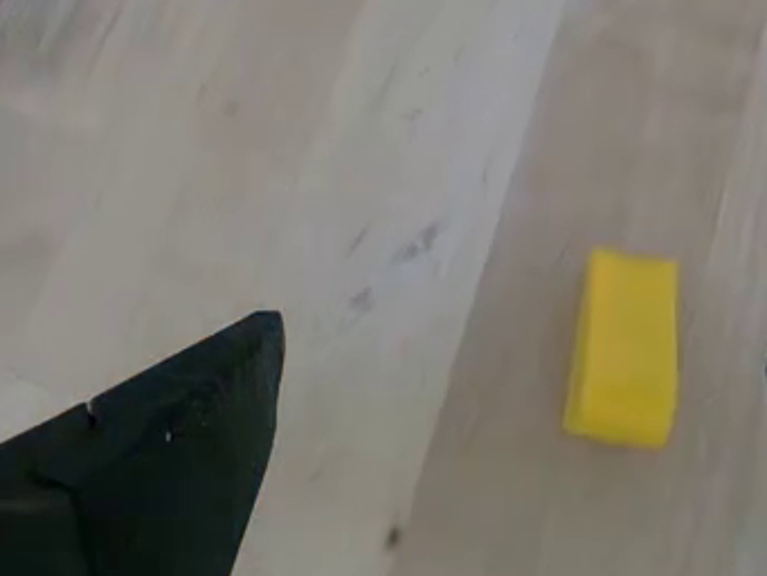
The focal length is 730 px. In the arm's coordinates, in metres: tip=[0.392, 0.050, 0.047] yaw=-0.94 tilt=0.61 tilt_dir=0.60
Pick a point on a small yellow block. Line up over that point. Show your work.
Small yellow block: at (624, 356)
Going straight down, the gripper lands at: (497, 355)
Offset right in the picture ≈ 0.022 m
Offset up in the picture ≈ -0.002 m
Picture right, in the arm's axes = (cos(yaw), sin(yaw)) = (cos(-0.94), sin(-0.94)) = (0.590, -0.808)
Picture up, in the arm's axes = (-sin(yaw), cos(yaw)) = (0.808, 0.590)
Move = offset right * picture right + offset up * picture up = 0.022 * (0.590, -0.808) + (-0.002) * (0.808, 0.590) = (0.011, -0.019) m
New position = tip + move = (0.392, 0.050) + (0.011, -0.019) = (0.403, 0.031) m
Length of the move = sqrt(0.011^2 + (-0.019)^2) = 0.022 m
Already lined up (within 0.02 m)? 0.022 >= 0.02, so no
